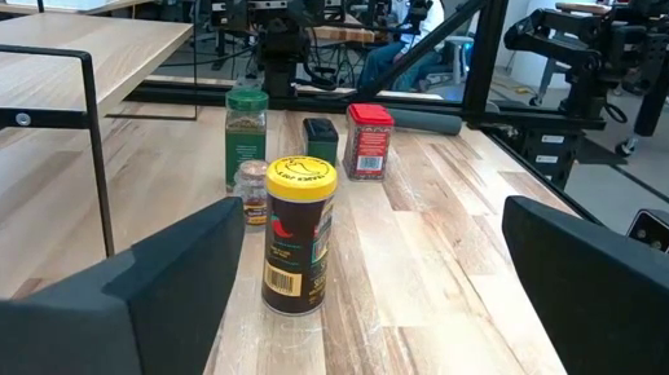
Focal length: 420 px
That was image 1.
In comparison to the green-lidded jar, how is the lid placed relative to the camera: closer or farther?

Closer

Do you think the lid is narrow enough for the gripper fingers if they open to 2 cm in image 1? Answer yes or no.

No

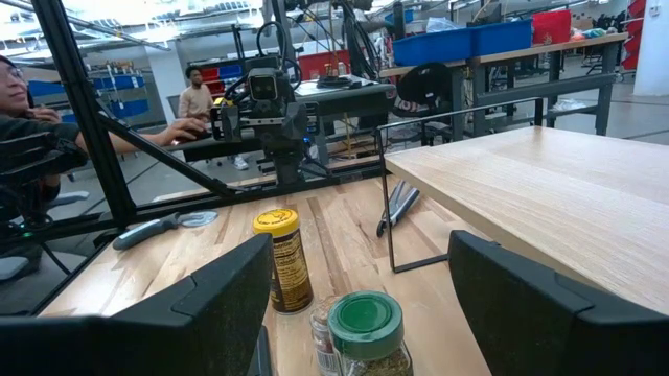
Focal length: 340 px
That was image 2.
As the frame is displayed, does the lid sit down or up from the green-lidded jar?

Up

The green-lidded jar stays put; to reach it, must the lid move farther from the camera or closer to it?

Closer

